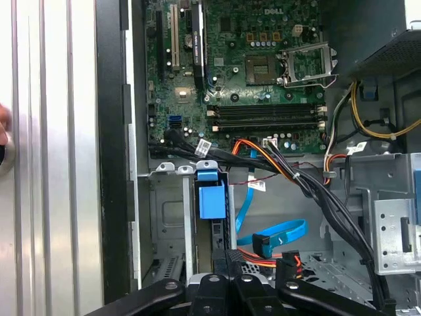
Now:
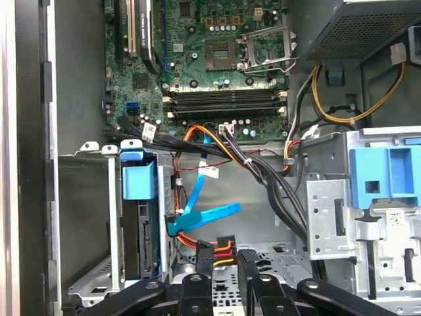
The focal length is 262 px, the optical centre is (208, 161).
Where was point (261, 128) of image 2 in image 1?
[300, 141]
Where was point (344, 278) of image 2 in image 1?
[405, 291]
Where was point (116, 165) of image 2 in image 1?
[189, 185]
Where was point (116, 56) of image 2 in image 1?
[157, 69]
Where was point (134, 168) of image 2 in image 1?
[209, 188]
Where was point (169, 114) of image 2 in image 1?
[214, 128]
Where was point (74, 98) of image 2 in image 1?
hidden
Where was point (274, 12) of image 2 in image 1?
[313, 29]
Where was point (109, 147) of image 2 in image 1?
[185, 167]
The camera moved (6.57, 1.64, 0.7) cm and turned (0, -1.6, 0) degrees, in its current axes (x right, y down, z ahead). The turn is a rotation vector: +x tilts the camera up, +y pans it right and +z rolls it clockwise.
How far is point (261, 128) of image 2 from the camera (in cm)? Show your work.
Match in image 1: (300, 141)
Lens distortion: small
Without the rotation = (300, 141) rotated by (0, 1.6, 0) degrees = (308, 141)
Disparity in x = 308 - 261 = 47 px
Pixels from centre = 308 - 208 = 100 px
Depth = (focal length * move right - pixels from centre * move ahead) / disparity = (262 * 6.57 - 100 * 0.7) / 47 = (1721.34 - 70) / 47 = 1651.34 / 47 = 35.1 cm
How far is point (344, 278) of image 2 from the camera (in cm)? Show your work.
Match in image 1: (405, 291)
Lens distortion: small
Without the rotation = (405, 291) rotated by (0, 1.6, 0) degrees = (417, 294)
Disparity in x = 417 - 344 = 73 px
Pixels from centre = 417 - 208 = 209 px
Depth = (focal length * move right - pixels from centre * move ahead) / disparity = (262 * 6.57 - 209 * 0.7) / 73 = (1721.34 - 146.3) / 73 = 1575.04 / 73 = 21.6 cm
